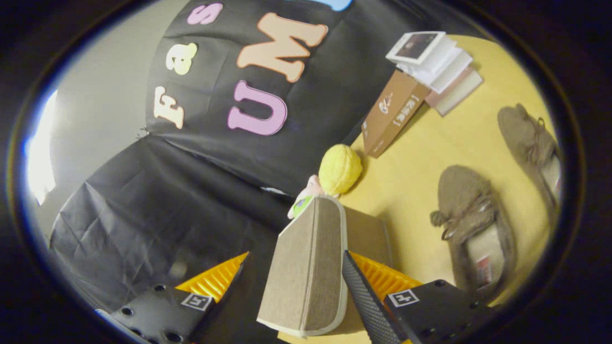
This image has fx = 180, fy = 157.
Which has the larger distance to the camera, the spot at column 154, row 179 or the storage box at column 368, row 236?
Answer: The spot at column 154, row 179.
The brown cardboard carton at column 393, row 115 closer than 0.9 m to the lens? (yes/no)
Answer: Yes.
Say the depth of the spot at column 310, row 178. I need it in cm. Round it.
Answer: 79 cm.
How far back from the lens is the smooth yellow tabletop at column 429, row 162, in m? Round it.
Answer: 0.32 m.
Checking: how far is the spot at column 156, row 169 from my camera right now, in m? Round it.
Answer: 0.86 m.
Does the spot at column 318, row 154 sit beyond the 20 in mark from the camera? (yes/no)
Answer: Yes.
